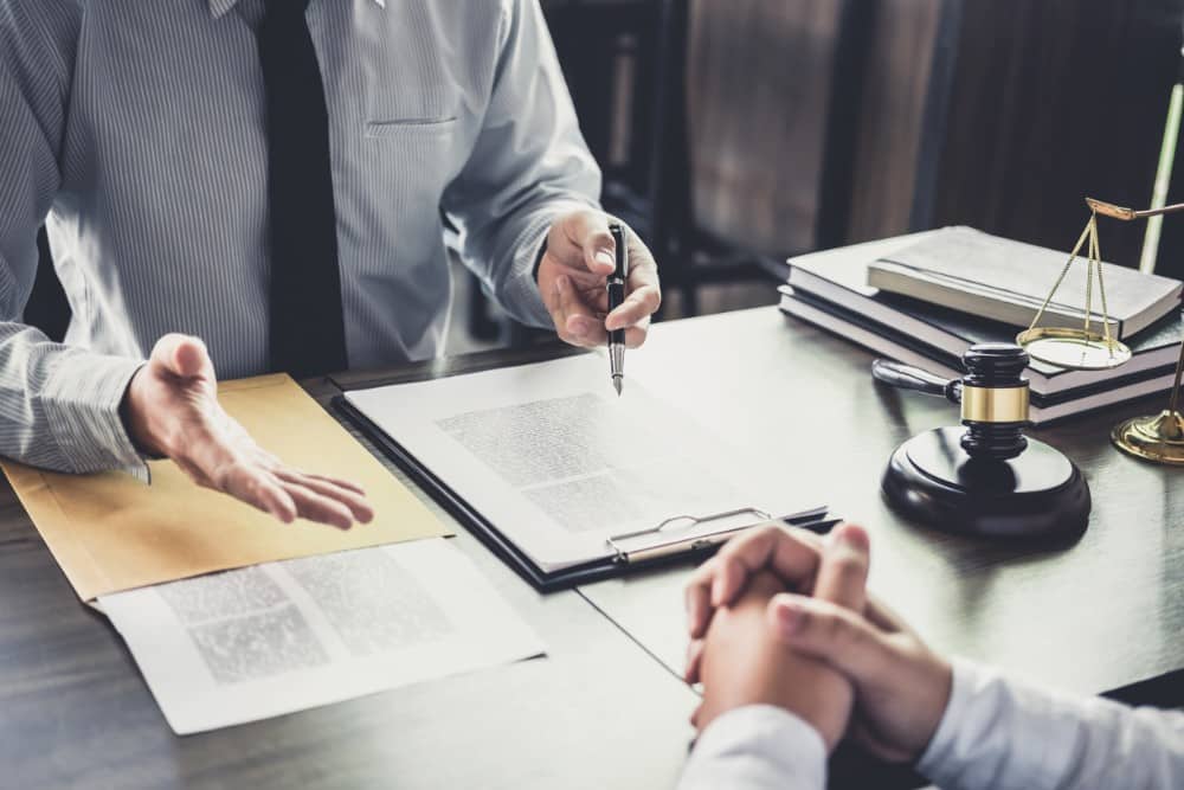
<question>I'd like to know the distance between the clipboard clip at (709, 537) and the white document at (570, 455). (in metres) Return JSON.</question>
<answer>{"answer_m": 0.123}</answer>
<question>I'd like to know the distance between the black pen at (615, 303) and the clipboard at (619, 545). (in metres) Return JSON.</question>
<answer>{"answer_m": 0.237}</answer>
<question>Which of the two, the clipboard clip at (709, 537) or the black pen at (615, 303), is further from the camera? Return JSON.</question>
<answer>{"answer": "black pen"}</answer>
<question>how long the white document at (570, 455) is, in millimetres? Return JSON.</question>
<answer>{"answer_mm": 281}</answer>
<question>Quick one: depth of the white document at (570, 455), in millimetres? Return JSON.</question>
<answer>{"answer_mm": 1152}</answer>
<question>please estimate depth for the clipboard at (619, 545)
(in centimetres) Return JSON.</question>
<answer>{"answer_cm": 105.4}</answer>
